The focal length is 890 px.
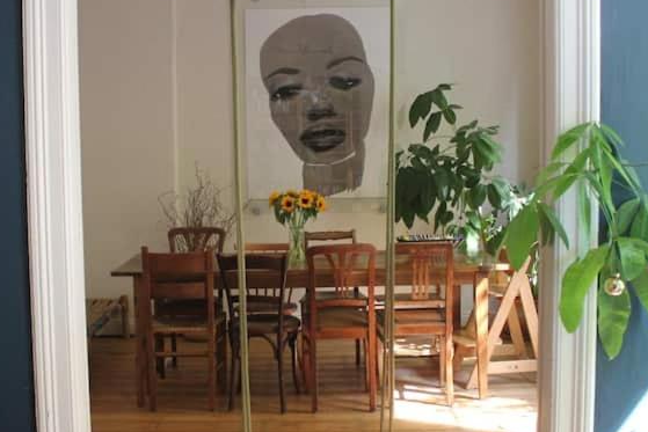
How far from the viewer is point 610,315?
2.54 m

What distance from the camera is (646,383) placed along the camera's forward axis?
9.09ft

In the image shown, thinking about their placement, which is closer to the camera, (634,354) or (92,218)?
(634,354)

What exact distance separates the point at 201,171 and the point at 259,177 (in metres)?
0.43

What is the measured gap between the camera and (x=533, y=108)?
6.77m

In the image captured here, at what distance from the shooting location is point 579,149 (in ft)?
8.76

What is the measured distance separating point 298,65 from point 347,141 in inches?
26.4

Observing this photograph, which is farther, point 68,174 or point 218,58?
point 218,58

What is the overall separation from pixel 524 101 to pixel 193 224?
104 inches

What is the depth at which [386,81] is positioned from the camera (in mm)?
6657

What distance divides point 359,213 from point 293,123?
0.83 m

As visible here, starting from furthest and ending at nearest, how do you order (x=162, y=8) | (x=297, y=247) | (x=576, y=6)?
(x=162, y=8) > (x=297, y=247) > (x=576, y=6)

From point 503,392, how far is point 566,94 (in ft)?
9.79

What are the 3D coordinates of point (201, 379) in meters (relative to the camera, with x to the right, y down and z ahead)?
(-0.77, 1.02, 5.54)

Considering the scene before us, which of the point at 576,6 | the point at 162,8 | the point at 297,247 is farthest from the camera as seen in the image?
the point at 162,8

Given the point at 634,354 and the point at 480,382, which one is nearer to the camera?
the point at 634,354

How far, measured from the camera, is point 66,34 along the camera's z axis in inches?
106

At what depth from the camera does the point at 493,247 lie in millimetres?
3080

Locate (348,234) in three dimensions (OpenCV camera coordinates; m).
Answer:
(0.16, 0.13, 6.07)

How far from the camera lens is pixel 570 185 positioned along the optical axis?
252 cm

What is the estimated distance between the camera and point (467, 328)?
17.5 feet

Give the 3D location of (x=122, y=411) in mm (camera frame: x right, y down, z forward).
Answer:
(-1122, 1090, 4903)

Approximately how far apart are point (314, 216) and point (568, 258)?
8.94 ft
